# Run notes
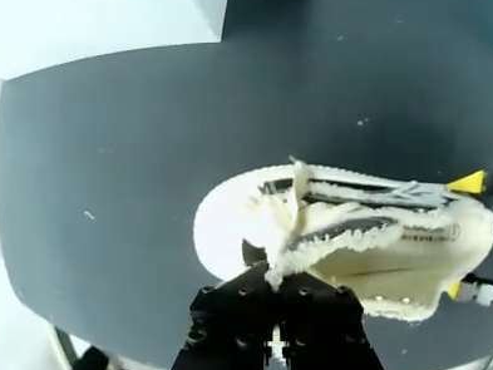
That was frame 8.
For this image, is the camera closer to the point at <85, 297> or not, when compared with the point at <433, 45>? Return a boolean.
False
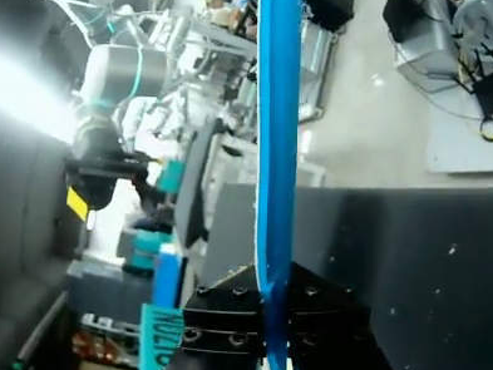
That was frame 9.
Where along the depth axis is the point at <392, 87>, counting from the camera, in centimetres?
112.9
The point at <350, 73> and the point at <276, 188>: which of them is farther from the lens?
point at <350, 73>
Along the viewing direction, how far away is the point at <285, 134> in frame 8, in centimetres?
22.1
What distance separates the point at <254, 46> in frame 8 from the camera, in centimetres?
21.5
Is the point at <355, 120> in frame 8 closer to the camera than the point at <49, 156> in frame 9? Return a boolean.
True
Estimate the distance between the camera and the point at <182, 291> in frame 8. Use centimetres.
25.3
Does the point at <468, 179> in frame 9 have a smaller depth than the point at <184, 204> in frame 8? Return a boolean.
False
